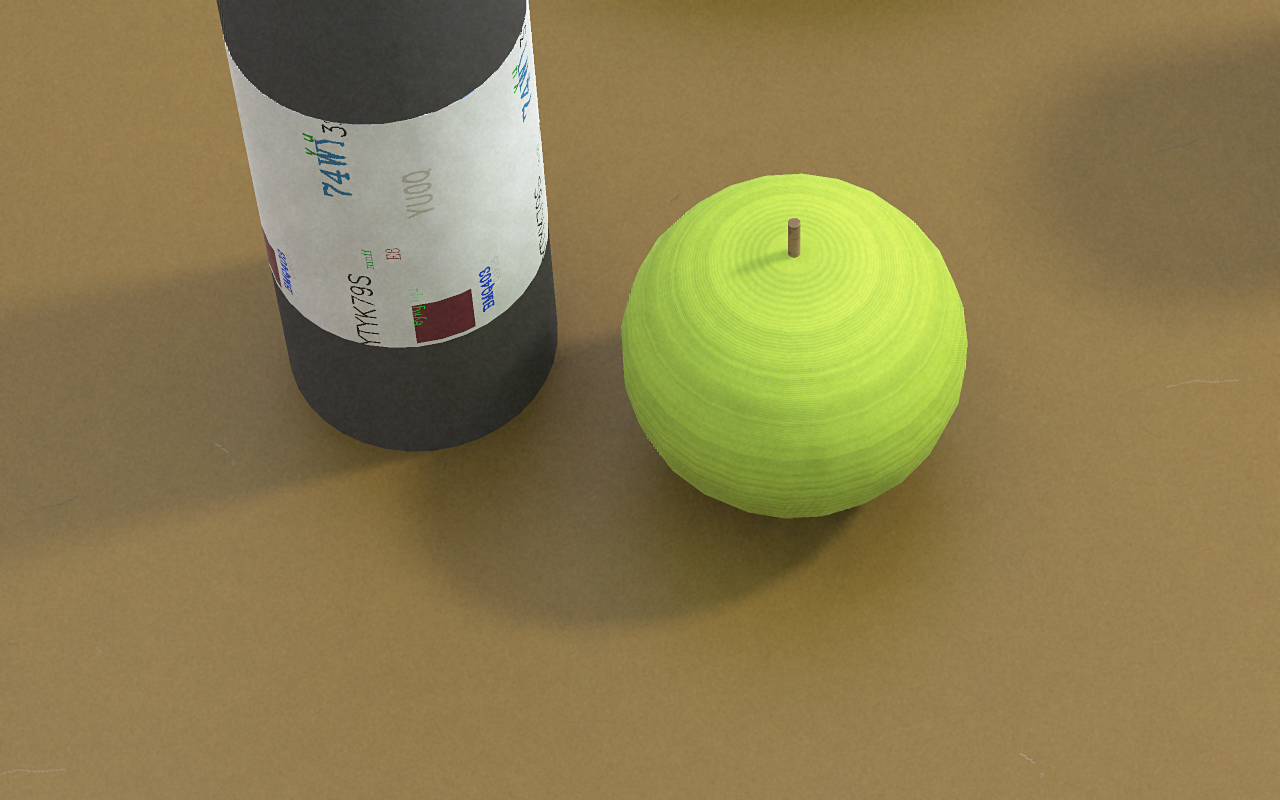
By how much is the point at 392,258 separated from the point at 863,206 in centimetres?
9.8

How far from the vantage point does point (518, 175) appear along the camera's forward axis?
726 mm

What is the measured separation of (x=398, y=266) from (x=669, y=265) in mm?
56

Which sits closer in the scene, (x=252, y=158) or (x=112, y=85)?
(x=252, y=158)

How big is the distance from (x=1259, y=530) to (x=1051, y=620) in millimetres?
50

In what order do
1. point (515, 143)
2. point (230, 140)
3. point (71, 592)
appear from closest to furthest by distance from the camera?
point (515, 143) → point (71, 592) → point (230, 140)

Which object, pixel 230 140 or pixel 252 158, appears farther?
pixel 230 140

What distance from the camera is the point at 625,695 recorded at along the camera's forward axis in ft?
2.45

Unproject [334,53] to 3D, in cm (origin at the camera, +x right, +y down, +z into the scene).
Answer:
(-5.7, -6.4, 67.0)

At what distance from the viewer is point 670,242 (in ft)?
2.44

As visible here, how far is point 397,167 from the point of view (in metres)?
0.70

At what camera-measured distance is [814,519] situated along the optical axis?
2.526 ft

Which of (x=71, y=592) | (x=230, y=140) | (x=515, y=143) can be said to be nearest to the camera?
(x=515, y=143)

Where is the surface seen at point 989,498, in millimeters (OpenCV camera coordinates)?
(75, 21, 771)

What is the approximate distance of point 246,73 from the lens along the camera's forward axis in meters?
0.69

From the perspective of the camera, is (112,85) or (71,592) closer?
(71,592)

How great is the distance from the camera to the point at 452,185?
709 mm

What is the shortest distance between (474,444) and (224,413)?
0.06 meters

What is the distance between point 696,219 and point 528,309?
1.78 inches

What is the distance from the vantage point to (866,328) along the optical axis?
72.2cm

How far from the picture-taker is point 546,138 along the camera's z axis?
82.9cm

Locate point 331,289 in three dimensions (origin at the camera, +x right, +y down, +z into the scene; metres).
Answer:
(-0.063, -0.023, 0.737)
